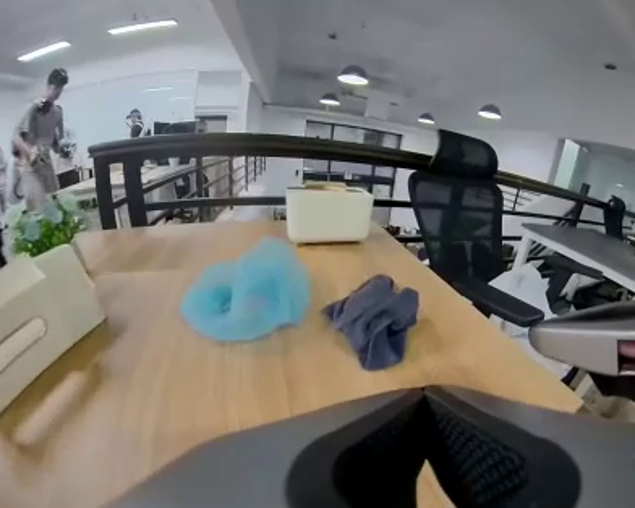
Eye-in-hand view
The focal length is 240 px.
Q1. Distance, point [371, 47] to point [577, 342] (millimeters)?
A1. Just about 5276mm.

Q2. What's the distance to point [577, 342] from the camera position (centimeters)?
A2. Estimated at 7.8cm.

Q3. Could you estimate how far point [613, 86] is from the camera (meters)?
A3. 1.385m.

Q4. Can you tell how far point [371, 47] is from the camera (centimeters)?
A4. Somewhere near 369.3cm.

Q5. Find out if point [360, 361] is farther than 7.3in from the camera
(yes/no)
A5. Yes.

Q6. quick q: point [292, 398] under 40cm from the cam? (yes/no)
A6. Yes.

